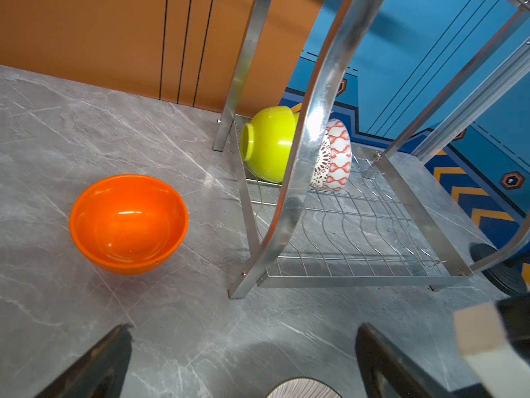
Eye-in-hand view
How should I move, left or right, to get my gripper in line with the orange bowl at (128, 216)? -> left
What forward advance puts the fingertips level with the orange bowl at (128, 216)? Report lengths in inches. -> 7.0 in
